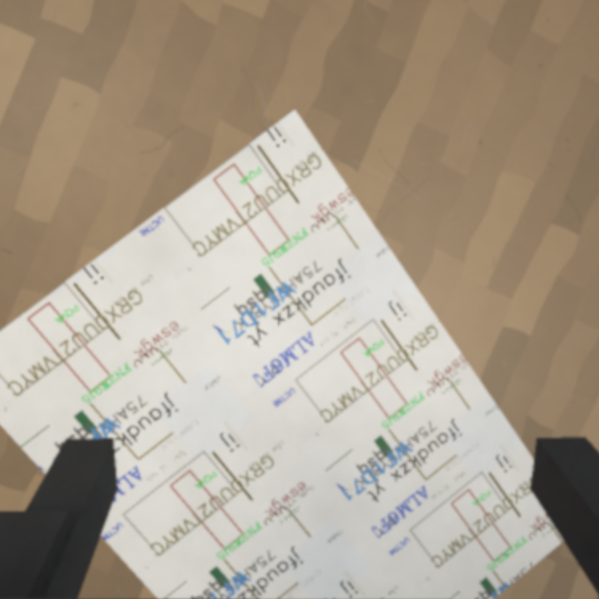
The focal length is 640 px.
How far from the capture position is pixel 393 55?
1.059 ft

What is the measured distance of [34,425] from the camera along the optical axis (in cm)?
31.1

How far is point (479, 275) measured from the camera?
0.355 m

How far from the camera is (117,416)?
0.320m

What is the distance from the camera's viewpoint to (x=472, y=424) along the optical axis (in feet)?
1.213

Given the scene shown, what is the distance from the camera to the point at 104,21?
0.941 ft

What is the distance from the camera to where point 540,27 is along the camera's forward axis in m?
0.339

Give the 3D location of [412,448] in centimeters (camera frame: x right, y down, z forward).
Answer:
(6.2, 8.2, 36.3)

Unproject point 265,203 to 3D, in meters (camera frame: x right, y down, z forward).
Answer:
(-0.017, -0.049, 0.320)

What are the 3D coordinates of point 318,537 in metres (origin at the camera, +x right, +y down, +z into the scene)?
(0.010, 0.131, 0.359)

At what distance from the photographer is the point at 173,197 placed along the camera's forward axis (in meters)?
0.308

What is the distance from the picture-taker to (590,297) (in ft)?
1.228
